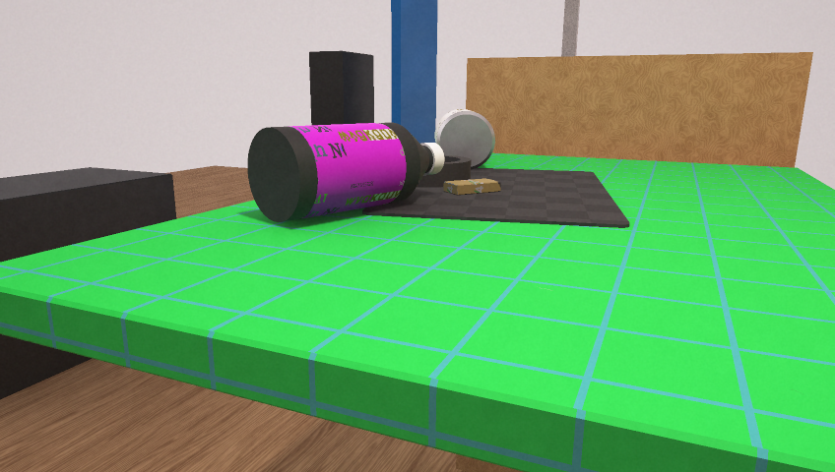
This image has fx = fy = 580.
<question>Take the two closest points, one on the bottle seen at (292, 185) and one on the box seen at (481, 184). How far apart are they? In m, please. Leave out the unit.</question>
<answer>0.022</answer>
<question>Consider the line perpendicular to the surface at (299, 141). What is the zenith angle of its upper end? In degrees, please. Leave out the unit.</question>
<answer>42</answer>
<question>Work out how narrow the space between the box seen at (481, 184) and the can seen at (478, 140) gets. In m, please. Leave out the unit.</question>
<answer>0.140</answer>
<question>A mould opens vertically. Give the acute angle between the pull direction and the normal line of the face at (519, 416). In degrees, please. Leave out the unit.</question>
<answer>90</answer>
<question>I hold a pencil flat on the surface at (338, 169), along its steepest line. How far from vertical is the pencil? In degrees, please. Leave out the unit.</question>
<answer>8</answer>
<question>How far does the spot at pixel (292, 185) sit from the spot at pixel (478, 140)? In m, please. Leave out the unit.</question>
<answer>0.366</answer>
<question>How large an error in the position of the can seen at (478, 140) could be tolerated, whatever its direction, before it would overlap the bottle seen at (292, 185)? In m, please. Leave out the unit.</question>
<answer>0.176</answer>
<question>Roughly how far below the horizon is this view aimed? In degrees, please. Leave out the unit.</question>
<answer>14</answer>
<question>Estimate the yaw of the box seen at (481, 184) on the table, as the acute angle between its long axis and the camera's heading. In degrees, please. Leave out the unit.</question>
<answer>62</answer>
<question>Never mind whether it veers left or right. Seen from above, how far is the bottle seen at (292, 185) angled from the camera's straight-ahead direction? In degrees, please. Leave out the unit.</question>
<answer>44</answer>
